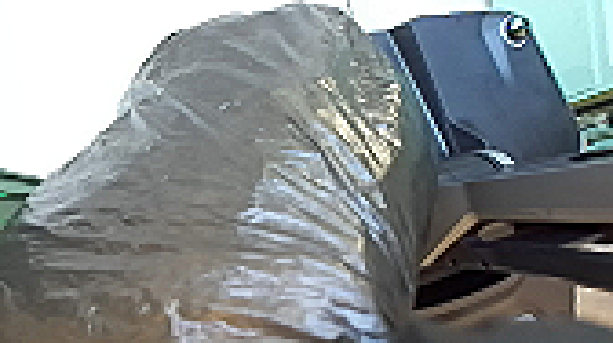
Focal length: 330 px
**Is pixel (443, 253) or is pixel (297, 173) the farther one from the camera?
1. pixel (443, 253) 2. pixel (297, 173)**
1

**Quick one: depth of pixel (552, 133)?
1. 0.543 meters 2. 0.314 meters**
1

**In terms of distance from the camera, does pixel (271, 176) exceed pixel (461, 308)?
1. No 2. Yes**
1

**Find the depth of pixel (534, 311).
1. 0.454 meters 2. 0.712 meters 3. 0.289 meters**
1

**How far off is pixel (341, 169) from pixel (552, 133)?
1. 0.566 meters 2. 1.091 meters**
1

